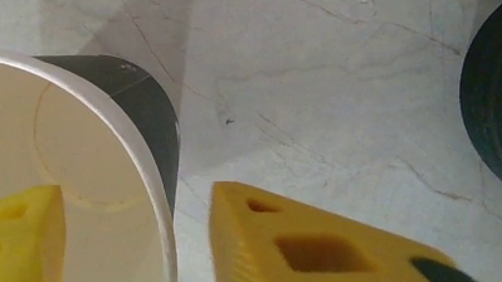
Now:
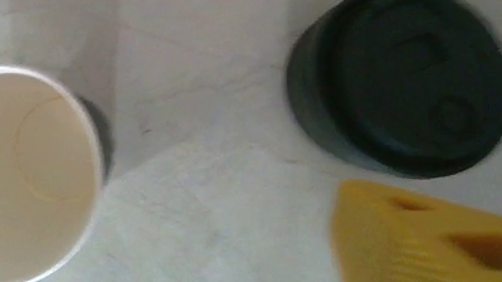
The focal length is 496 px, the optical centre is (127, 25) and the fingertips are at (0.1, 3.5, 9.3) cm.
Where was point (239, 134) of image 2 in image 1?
[374, 143]
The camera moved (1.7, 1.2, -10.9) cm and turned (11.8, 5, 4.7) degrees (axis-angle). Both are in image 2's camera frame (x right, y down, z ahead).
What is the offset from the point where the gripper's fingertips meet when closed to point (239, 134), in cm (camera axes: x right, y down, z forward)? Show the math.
In image 1: (374, 143)
Lens distortion: small
Corrected for the turn = (374, 143) rotated by (-11.8, -5, -4.7) degrees = (350, 230)
Disparity in x = 350 - 239 = 111 px
Pixels from centre = 350 - 127 = 223 px
Depth = (focal length · move right - pixels from centre · move ahead) / disparity = (496 · 1.7 - 223 · (-10.9)) / 111 = (843.2 - (-2430.7)) / 111 = 3273.9 / 111 = 29.5 cm
Right of the camera = (x - centre x) · depth / focal length = (239 - 127) · 29.5 / 496 = 6.7 cm
Down from the camera = (y - centre y) · depth / focal length = (134 - 25) · 29.5 / 496 = 6.5 cm
Offset = (right, down, depth) - fingertips = (6.7, 6.5, 29.5) - (0.1, 3.5, 9.3) = (6.6, 3.0, 20.2) cm
Between the fingers? no
